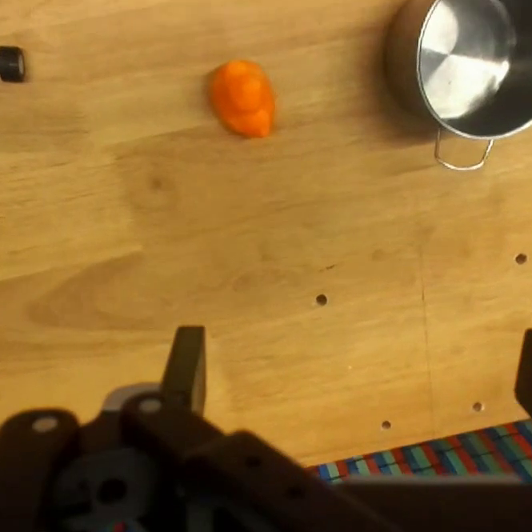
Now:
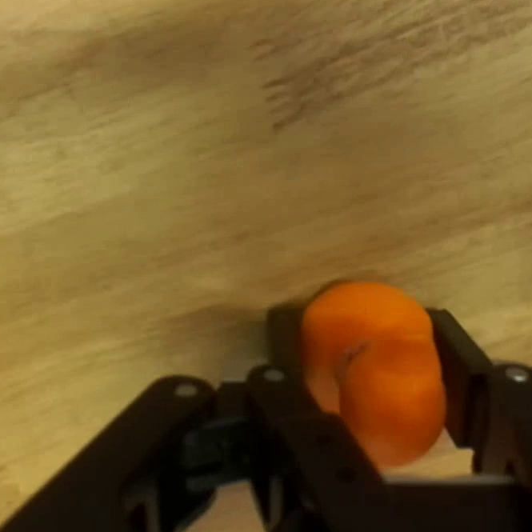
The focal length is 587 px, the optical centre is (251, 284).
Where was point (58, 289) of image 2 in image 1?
[129, 42]
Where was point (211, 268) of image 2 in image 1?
[196, 44]
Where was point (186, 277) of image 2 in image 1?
[185, 46]
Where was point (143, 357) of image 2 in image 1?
[161, 82]
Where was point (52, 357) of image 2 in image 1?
[121, 76]
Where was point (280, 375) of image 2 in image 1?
on the gripper
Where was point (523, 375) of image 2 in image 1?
on the gripper
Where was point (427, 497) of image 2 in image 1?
on the gripper
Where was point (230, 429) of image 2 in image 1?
on the gripper
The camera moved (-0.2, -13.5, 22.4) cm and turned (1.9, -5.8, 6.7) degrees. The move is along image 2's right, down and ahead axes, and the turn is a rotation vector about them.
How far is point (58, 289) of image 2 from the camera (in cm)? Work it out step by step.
In image 1: (129, 42)
Lens distortion: small
Without the rotation = (129, 42) rotated by (-1.9, 5.8, -6.7) degrees = (166, 80)
Shift in y = 80 - 289 = -209 px
Pixels from centre = 80 - 284 = -204 px
Depth = (focal length * move down - pixels from centre * move ahead) / shift = (587 * (-13.5) - (-204) * 22.4) / (-209) = (-7924.5 - (-4569.6)) / (-209) = -3354.9 / (-209) = 16.1 cm
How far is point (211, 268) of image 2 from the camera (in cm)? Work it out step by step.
In image 1: (196, 44)
Lens distortion: small
Without the rotation = (196, 44) rotated by (-1.9, 5.8, -6.7) degrees = (230, 72)
Shift in y = 72 - 268 = -196 px
Pixels from centre = 72 - 284 = -212 px
Depth = (focal length * move down - pixels from centre * move ahead) / shift = (587 * (-13.5) - (-212) * 22.4) / (-196) = (-7924.5 - (-4748.8)) / (-196) = -3175.7 / (-196) = 16.2 cm
